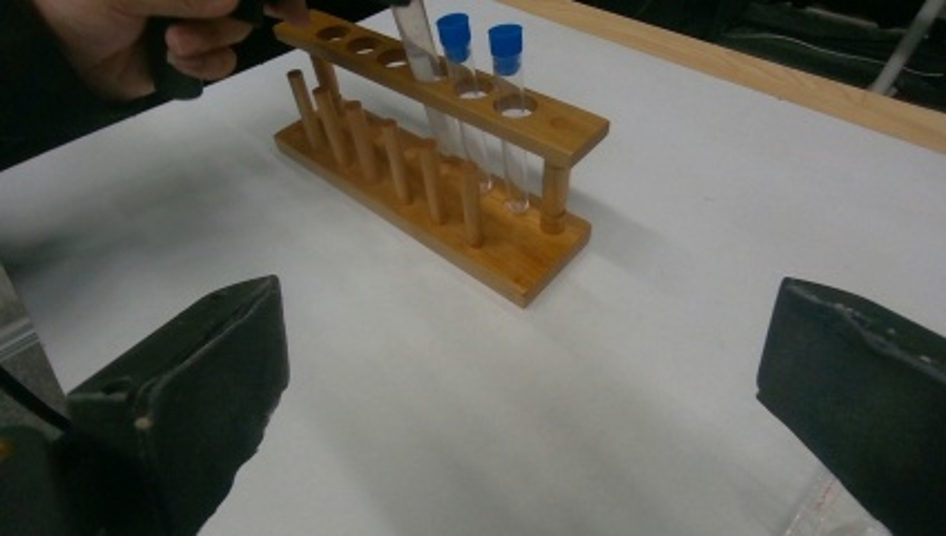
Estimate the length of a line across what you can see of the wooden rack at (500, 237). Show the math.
Physical span ≈ 20.5 cm
Edge pixels: (299, 109), (586, 221)
Apparent span = √((586 − 299)² + (221 − 109)²) = 308 px
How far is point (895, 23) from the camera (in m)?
1.634
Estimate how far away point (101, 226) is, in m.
0.334
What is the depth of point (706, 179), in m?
0.332
